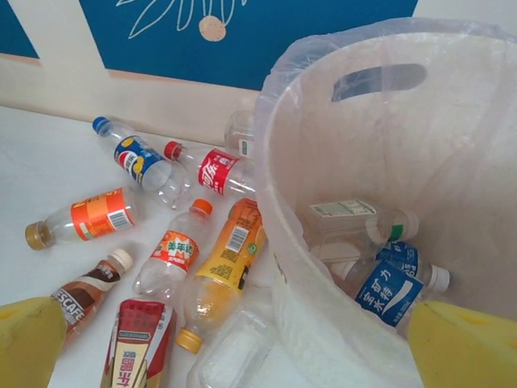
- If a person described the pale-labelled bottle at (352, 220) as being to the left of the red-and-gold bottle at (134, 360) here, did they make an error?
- yes
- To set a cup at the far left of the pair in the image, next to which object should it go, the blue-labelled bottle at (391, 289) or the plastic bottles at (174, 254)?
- the plastic bottles
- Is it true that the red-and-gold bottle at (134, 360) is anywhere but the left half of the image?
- no
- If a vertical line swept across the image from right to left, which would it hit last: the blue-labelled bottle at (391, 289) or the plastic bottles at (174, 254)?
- the plastic bottles
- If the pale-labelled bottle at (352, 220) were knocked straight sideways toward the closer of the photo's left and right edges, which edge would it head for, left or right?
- right
